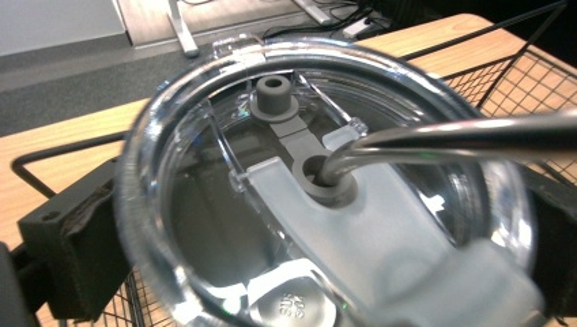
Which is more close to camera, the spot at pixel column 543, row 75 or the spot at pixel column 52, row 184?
spot at pixel column 52, row 184
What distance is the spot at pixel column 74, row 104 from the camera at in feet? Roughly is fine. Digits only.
4
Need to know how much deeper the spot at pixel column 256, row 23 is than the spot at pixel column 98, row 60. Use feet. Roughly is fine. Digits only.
1
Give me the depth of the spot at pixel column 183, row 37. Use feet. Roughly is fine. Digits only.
5
